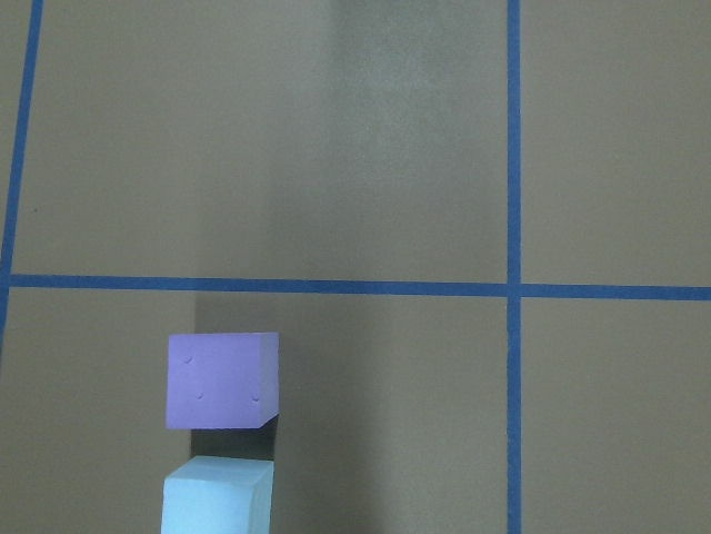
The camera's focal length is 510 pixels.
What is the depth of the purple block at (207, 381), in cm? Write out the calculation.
Actual size: about 7.5 cm
Edge pixels: (168, 381), (277, 381)
Apparent size = 277 - 168 = 109 px
Depth = focal length * actual size / apparent size = 510 * 7.5 / 109 = 35.1 cm
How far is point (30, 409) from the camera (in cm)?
39.8
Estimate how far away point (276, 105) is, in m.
0.417
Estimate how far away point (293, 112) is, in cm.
41.6
